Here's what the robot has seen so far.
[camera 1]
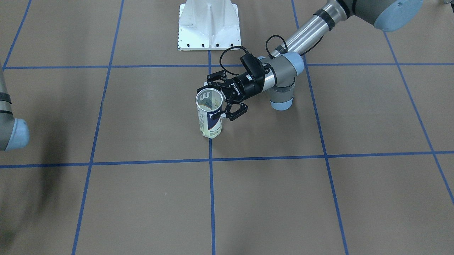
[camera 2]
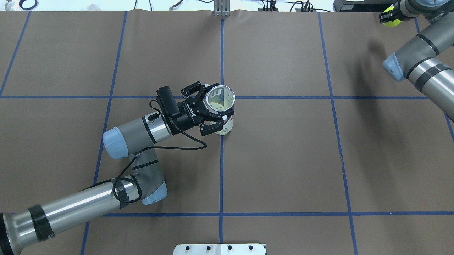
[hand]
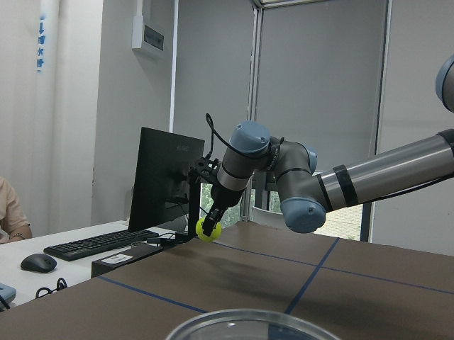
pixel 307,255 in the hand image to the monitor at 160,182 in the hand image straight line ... 20.4in
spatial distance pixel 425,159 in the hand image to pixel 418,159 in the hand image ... 0.4in
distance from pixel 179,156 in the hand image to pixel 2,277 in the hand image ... 25.2in
